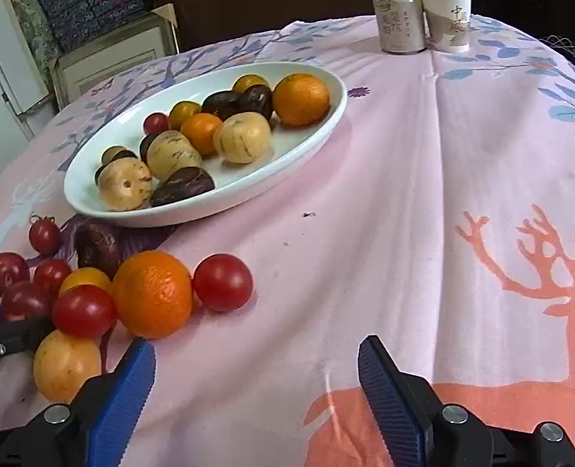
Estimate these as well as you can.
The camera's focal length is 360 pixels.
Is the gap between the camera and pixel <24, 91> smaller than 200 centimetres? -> yes
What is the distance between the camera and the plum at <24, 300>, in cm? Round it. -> 17 centimetres
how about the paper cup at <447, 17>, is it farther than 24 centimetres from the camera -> yes
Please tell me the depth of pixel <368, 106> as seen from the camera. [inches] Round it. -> 13 inches
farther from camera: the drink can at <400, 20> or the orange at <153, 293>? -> the drink can
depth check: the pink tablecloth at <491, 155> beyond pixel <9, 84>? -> no
